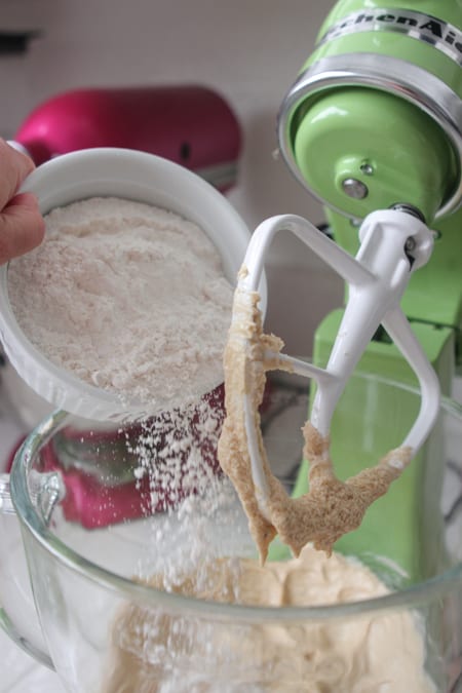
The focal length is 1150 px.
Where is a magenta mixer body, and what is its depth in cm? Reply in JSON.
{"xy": [140, 126], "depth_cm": 147.4}
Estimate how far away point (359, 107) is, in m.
0.96
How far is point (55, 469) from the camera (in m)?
1.06
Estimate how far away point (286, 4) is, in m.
1.59
